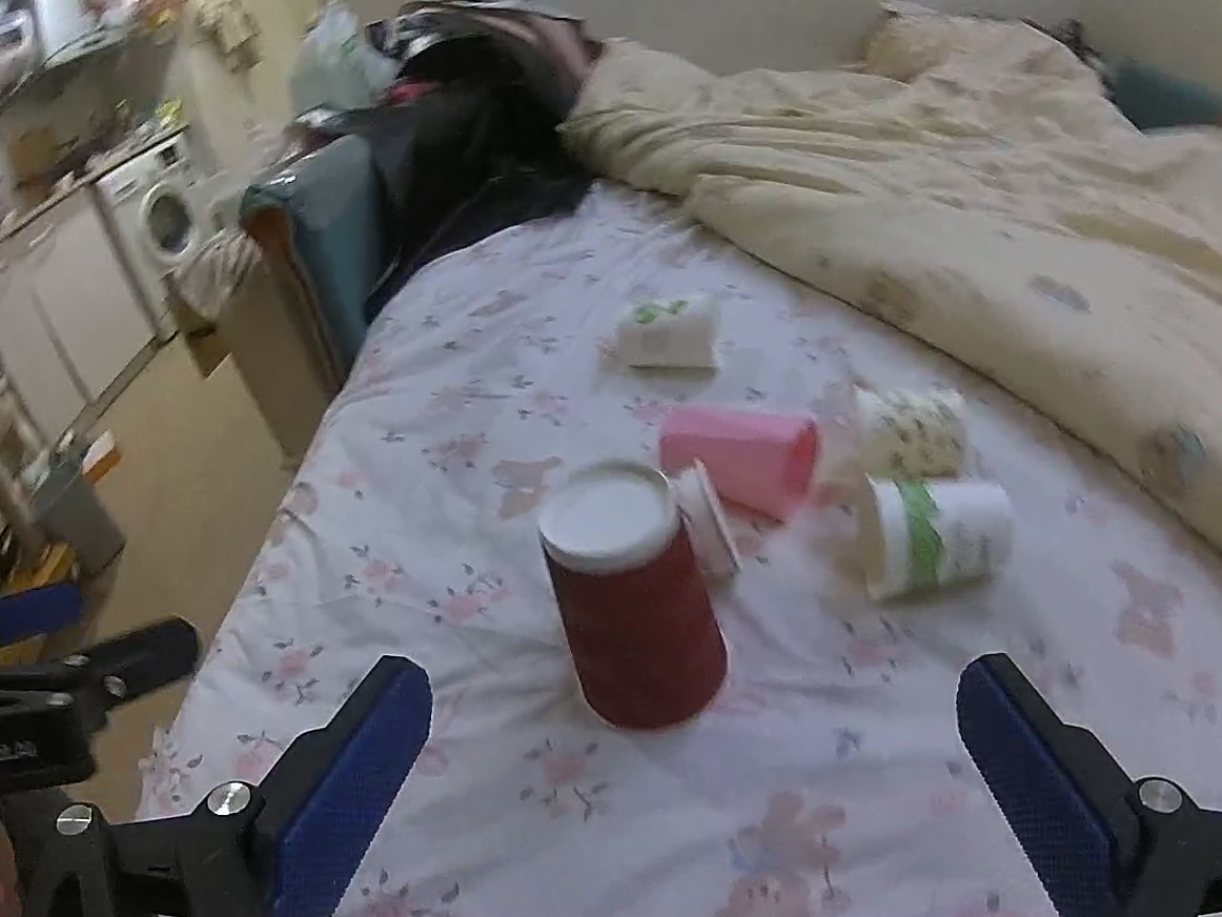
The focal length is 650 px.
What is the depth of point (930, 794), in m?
0.271
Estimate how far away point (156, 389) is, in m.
1.671
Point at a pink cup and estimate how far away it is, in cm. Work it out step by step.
Location: (757, 459)
Endpoints: (733, 502), (743, 410)
Size in the image = √((743 - 733)² + (502 - 410)²) = 93 px
Physical size ≈ 5.9 cm
Depth = focal length · physical size / size in the image = 650 · 5.9 / 93 = 41.2 cm
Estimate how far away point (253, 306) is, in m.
0.759
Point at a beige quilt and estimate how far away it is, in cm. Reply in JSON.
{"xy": [1189, 298], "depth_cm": 45.1}
